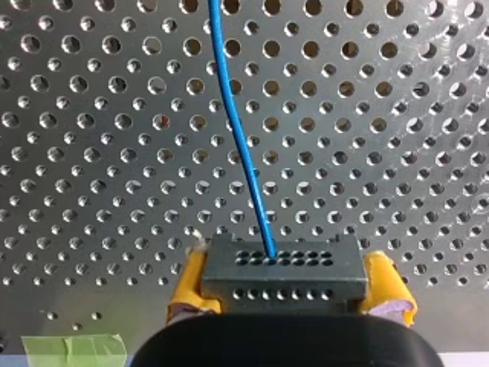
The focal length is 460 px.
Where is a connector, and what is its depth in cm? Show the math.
Pixel: (283, 274)
Edges: (202, 274), (364, 274)
Apparent size = 364 - 202 = 162 px
Physical size ~ 4.0 cm
Depth = focal length * physical size / apparent size = 460 * 4.0 / 162 = 11.4 cm
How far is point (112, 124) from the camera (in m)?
0.252
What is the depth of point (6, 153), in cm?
25.9
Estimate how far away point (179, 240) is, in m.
0.294
